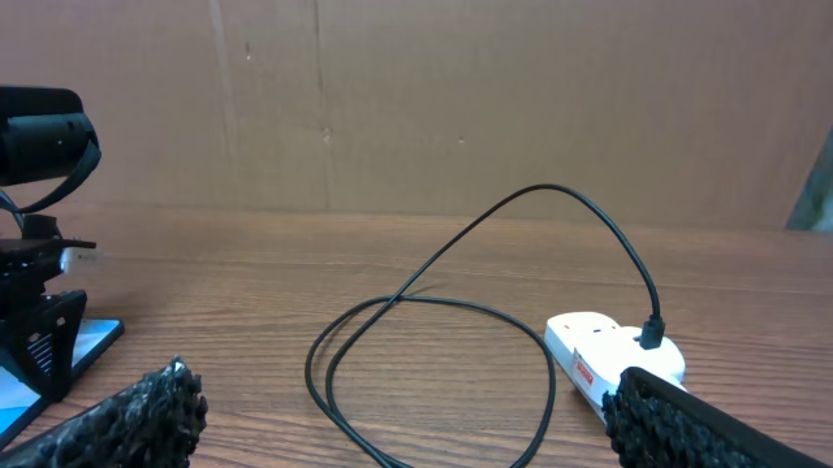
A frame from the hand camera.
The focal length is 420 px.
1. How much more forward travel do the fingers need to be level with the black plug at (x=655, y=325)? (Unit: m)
0.157 metres
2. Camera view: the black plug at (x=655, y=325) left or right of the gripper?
right
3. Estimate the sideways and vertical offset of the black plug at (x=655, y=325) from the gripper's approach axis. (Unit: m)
0.160 metres right, then 0.101 metres down
